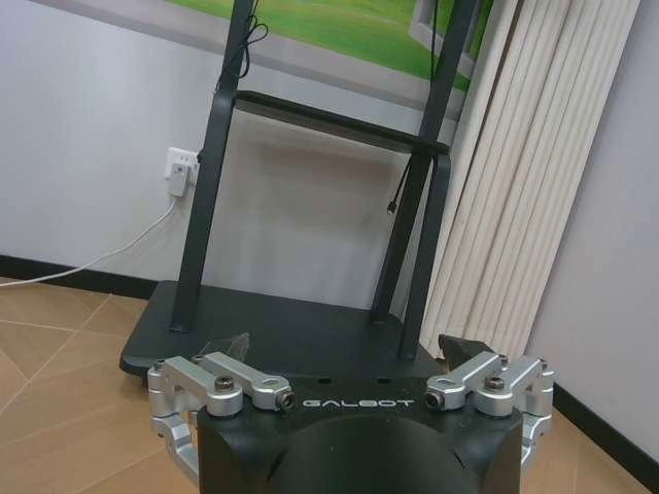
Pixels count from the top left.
Q: the spot at pixel column 562, row 297 further than 300 cm from cam
Write 1 for yes and 0 for no.
A: 0
Q: How much distance separates the camera from the spot at pixel column 235, row 252? Give it in cm.
A: Approx. 115.9 cm.
Q: How far does the camera sit from the spot at pixel column 171, row 197? Give it in cm.
A: Approx. 109.1 cm.
Q: How far from the spot at pixel column 235, row 252 is the spot at pixel column 171, row 197? Give it in cm.
A: Approx. 23.0 cm.
Q: please estimate depth for the spot at pixel column 374, row 231
Give it in cm.
A: Approx. 121.2 cm.
Q: Are the camera and the spot at pixel column 96, row 290 less than 70 cm apart? Write 1 for yes and 0 for no.
A: 0
Q: how far away is the spot at pixel column 112, row 28 from the camera in this shot
Give it in cm.
A: Approx. 97.3 cm.
Q: How distant is the spot at pixel column 243, row 196 from the spot at pixel column 562, row 297? Give it in cm.
A: Approx. 95.4 cm.
